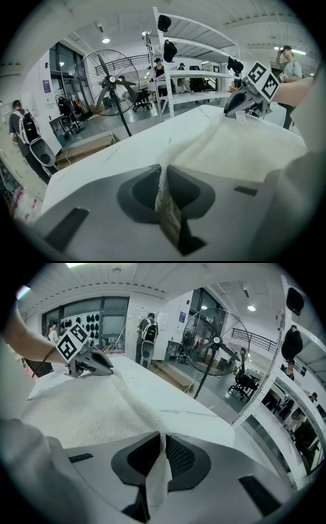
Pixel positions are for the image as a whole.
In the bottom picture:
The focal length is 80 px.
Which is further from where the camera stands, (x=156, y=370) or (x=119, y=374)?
(x=156, y=370)

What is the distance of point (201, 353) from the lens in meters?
0.80

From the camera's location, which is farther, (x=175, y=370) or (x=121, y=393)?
(x=175, y=370)

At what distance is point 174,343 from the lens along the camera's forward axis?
9.268ft

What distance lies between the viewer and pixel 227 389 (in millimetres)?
1626

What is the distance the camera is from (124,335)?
219.4 centimetres

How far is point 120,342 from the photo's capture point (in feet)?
7.52

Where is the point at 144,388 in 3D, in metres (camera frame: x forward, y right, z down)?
(0.210, -0.051, -0.017)

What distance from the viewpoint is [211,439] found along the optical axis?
11.8 centimetres

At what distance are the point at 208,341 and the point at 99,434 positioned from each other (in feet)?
3.57

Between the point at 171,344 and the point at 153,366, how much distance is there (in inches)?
52.24

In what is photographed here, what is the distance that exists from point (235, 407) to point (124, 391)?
1660 millimetres

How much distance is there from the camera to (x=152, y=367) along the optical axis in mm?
2504

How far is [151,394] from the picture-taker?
19.4 centimetres

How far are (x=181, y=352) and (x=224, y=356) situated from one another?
117.51 inches

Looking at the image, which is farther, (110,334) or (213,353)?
(110,334)

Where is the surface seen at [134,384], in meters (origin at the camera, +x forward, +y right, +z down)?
(0.221, -0.088, -0.034)
